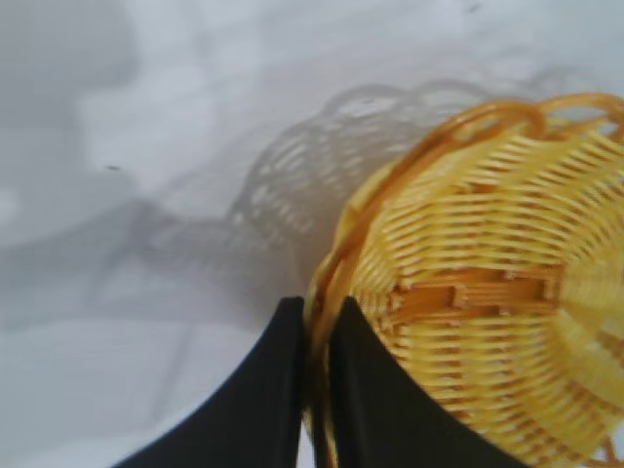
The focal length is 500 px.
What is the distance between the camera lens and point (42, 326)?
0.434 ft

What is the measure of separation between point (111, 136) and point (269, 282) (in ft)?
0.208

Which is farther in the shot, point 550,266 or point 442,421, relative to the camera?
point 550,266

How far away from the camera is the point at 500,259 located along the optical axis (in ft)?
0.560

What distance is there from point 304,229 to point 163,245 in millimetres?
44

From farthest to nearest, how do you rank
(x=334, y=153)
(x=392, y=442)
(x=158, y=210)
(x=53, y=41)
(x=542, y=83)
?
(x=542, y=83) → (x=334, y=153) → (x=158, y=210) → (x=53, y=41) → (x=392, y=442)

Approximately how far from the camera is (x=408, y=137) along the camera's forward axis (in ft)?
0.558

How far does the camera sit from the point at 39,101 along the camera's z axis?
0.395ft

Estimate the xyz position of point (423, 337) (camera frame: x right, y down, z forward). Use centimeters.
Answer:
(3.4, 3.8, 16.4)

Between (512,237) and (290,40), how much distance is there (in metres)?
0.096

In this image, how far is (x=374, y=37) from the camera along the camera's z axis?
155 mm

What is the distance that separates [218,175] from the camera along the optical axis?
0.472 feet

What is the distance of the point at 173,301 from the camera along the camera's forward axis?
0.482 feet

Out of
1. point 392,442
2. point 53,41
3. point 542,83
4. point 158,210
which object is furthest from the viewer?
point 542,83

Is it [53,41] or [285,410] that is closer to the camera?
[285,410]

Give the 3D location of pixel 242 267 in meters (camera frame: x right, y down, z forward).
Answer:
(-0.023, 0.014, 0.154)

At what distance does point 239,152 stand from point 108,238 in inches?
1.67

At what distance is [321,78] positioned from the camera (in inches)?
5.93

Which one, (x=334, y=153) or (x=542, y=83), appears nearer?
(x=334, y=153)

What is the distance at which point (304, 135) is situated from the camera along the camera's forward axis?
0.153m

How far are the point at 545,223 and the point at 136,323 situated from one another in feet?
0.440

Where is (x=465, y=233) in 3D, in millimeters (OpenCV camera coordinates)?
(48, 4, 164)

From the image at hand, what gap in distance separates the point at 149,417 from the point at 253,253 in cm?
5.8
